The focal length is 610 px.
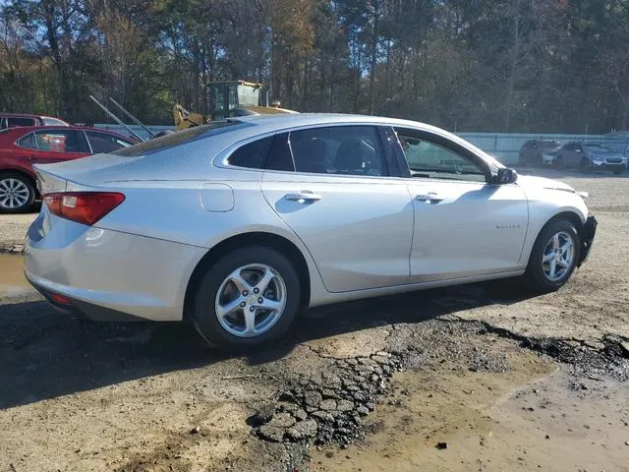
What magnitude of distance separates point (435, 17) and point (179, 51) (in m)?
18.2

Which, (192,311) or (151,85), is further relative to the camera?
(151,85)

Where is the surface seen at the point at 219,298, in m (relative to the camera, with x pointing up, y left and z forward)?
(-0.41, 0.62, 4.05)

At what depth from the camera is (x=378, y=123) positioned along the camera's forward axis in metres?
4.90

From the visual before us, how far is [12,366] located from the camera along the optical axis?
3.97 metres

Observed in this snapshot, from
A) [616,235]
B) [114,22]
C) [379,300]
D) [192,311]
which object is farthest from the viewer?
[114,22]

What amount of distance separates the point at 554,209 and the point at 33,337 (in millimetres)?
4572

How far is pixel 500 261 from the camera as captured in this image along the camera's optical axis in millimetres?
5418

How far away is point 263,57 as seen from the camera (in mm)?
37969

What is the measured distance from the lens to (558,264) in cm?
592

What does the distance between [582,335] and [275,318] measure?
7.81ft

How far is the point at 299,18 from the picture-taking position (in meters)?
38.0

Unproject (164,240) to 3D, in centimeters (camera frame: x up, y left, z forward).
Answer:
(-3, 93, 381)

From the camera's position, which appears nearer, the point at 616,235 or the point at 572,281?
the point at 572,281

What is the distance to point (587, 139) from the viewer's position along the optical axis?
39.5 meters

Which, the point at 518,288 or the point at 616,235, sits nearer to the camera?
the point at 518,288

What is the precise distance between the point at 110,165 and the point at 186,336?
4.45 ft

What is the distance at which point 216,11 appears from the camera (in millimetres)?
37719

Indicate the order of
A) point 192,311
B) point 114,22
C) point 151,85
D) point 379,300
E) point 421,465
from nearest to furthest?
point 421,465 < point 192,311 < point 379,300 < point 114,22 < point 151,85

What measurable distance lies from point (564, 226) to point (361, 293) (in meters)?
2.40

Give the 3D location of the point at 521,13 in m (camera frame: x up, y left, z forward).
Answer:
(14.94, -13.88, 41.22)

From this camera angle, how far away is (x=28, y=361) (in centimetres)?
404

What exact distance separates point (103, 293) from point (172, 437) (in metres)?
1.10
